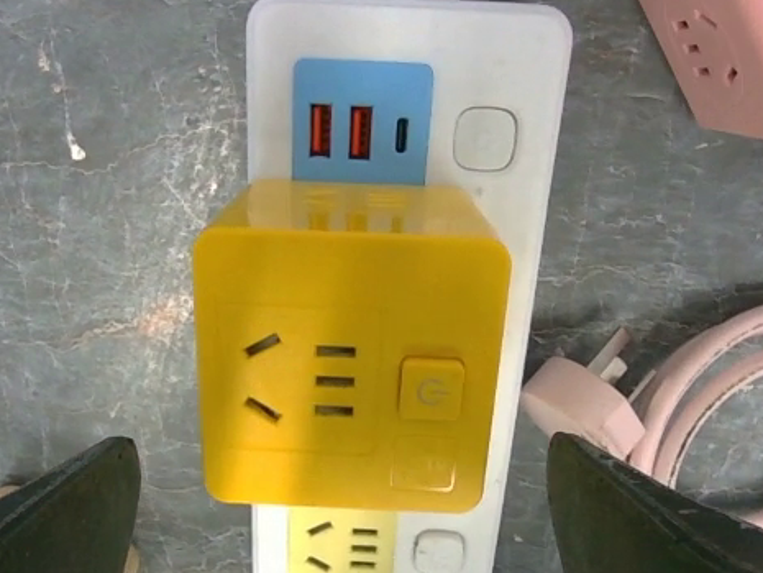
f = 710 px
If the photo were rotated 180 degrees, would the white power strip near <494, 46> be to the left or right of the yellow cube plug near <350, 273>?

Left.

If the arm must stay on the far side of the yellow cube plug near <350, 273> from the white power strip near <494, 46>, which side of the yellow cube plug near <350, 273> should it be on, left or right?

Left.

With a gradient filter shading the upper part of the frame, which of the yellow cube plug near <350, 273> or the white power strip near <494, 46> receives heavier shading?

The white power strip.

